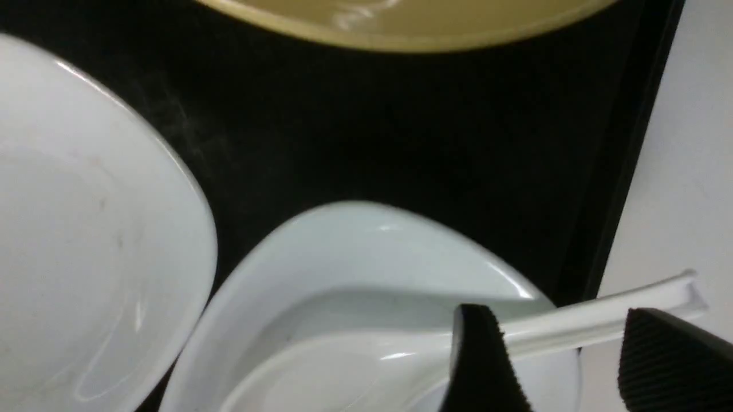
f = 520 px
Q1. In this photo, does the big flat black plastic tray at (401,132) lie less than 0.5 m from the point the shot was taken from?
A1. yes

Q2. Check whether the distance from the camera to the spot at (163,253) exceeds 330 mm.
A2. no

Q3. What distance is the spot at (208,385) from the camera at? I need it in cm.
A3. Around 16.1 cm.

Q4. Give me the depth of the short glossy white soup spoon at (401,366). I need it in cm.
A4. 18.4 cm, roughly.

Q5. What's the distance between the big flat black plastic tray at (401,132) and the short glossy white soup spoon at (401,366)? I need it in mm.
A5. It comes to 90 mm.

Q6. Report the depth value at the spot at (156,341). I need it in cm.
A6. 16.1 cm or so.

